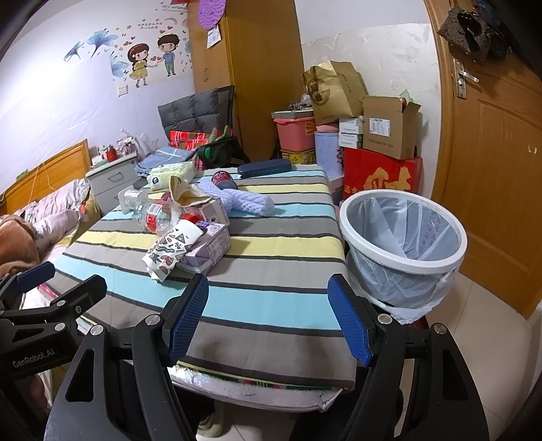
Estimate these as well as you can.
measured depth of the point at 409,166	710 millimeters
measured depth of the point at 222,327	180 millimeters
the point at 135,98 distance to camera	1228 millimeters
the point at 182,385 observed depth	131 millimeters
